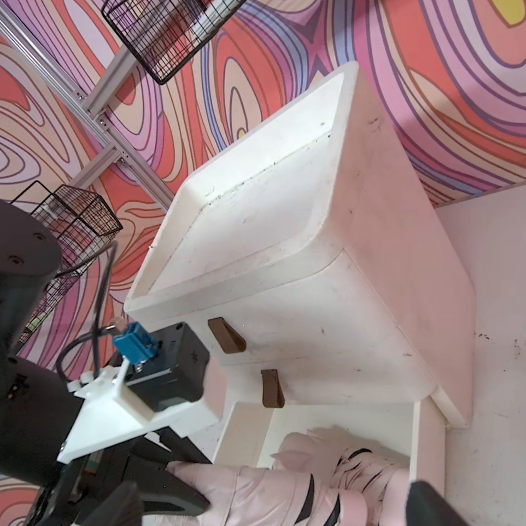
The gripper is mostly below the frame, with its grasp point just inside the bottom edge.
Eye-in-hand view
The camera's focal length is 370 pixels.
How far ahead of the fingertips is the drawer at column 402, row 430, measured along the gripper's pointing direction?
Roughly 22.5 centimetres.
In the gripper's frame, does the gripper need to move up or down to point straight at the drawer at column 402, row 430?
Down.
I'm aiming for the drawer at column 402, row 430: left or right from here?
Right.
